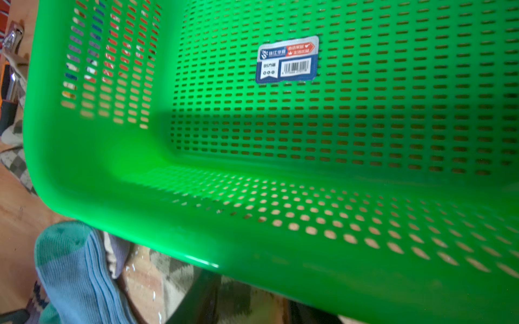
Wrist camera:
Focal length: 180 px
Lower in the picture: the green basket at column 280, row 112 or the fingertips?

The fingertips are lower in the picture.

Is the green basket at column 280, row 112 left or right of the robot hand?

Looks like right.

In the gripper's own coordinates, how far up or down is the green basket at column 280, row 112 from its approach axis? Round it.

Move 2 in up.

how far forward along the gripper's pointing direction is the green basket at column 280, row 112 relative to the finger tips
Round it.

4 in more.

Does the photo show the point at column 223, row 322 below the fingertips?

Yes.

